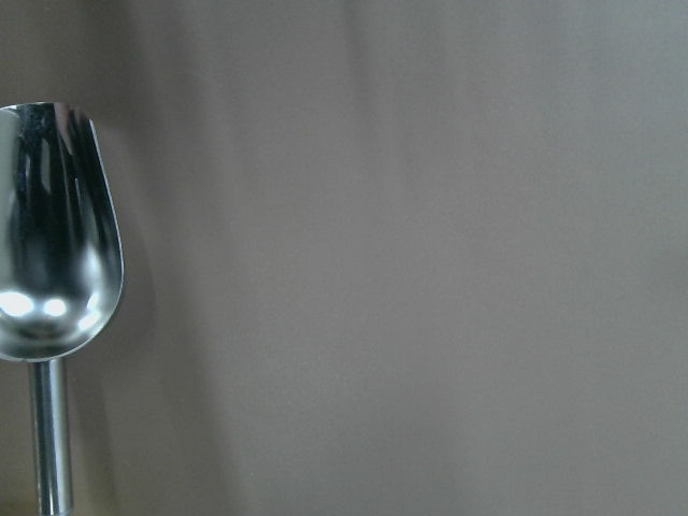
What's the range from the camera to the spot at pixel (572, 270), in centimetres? Approximately 34.2 cm.
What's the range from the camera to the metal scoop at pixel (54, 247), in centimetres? Approximately 27.2 cm.
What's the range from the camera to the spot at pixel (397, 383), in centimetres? Approximately 34.5 cm.
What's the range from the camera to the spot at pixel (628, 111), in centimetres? Approximately 32.5 cm.
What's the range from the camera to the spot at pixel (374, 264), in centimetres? Approximately 32.8 cm.
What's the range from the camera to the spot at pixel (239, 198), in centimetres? Approximately 31.2 cm.
